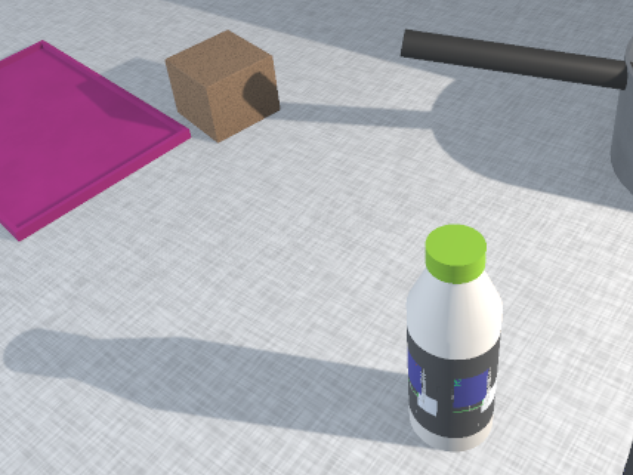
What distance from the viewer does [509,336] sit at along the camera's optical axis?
0.545 meters

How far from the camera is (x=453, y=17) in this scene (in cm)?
86.6

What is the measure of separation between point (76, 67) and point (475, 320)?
61.8 centimetres

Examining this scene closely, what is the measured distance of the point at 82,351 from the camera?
0.566 metres

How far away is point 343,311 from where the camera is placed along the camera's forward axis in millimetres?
573

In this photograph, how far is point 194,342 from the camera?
0.564 meters

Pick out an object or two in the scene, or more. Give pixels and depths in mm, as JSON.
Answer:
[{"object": "tray", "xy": [39, 135], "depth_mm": 771}, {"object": "bottle", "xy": [453, 342], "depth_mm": 416}]

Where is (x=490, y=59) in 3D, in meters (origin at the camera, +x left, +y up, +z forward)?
(-0.133, 0.136, 0.604)

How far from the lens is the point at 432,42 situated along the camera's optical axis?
23.77 inches

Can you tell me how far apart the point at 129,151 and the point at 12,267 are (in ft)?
0.534

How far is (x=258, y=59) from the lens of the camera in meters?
0.719

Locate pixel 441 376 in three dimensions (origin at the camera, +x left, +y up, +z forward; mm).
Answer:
(-67, -75, 438)

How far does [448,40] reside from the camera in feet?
1.982
